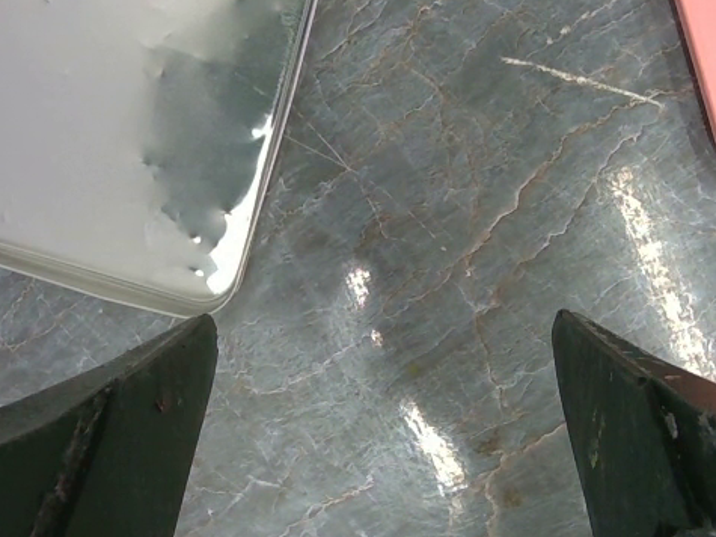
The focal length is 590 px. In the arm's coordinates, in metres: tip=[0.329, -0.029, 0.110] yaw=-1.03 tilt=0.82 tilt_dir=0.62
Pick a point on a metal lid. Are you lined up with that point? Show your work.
Metal lid: pixel (65, 71)
Spot straight below the gripper: (405, 282)
Offset right in the image ≈ -0.141 m
Offset up in the image ≈ 0.088 m
Image right, in the arm's axes = (cos(yaw), sin(yaw)) = (cos(-1.03), sin(-1.03)) = (0.515, -0.857)
Image up, in the arm's axes = (-sin(yaw), cos(yaw)) = (0.857, 0.515)
Move = offset right × image right + offset up × image up = -0.141 × (0.515, -0.857) + 0.088 × (0.857, 0.515) = (0.003, 0.166) m
Target = tip + move = (0.329, -0.029) + (0.003, 0.166) = (0.332, 0.137) m
Length of the move = √(0.003² + 0.166²) = 0.166 m
Lined up (within 0.02 m)? 0.166 ≥ 0.02, so no
